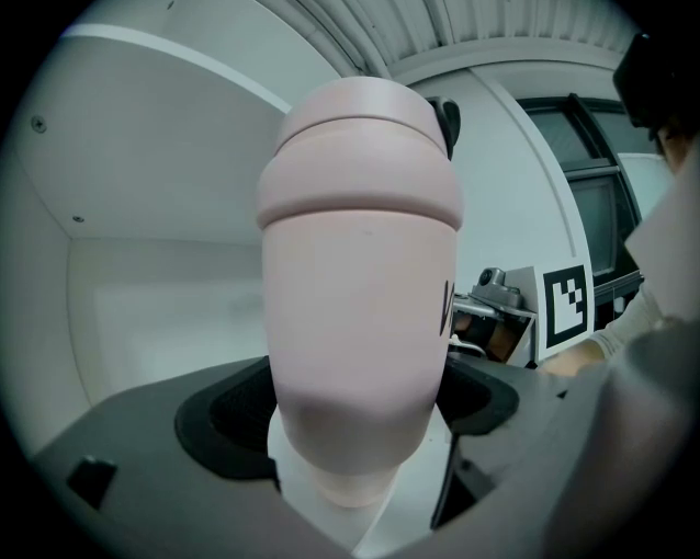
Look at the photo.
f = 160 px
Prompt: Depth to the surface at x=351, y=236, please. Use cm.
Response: approx. 5.1cm

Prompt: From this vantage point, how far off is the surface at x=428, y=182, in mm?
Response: approx. 51mm

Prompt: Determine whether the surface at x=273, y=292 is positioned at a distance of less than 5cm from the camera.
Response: nope

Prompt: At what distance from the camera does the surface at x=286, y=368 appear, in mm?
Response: approx. 65mm

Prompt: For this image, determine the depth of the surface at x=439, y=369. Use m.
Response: approx. 0.067m

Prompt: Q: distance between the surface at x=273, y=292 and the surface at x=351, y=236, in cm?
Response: approx. 4.0cm

